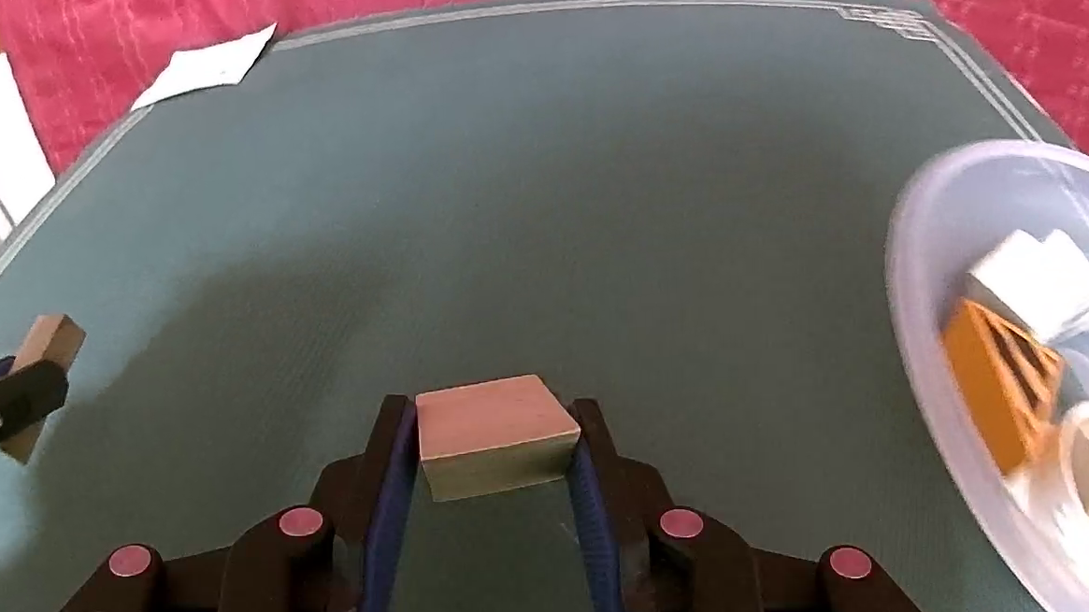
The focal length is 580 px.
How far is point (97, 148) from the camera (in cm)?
44.4
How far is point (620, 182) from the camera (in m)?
0.26
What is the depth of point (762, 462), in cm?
14.7
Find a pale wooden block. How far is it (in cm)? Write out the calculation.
Position in the image: (494, 443)
Edge pixels: (418, 450), (576, 423)
Apparent size = √((576 − 418)² + (450 − 423)²) = 160 px
Real size ≈ 3.0 cm
Distance = focal length × real size / apparent size = 580 × 3.0 / 160 = 10.9 cm
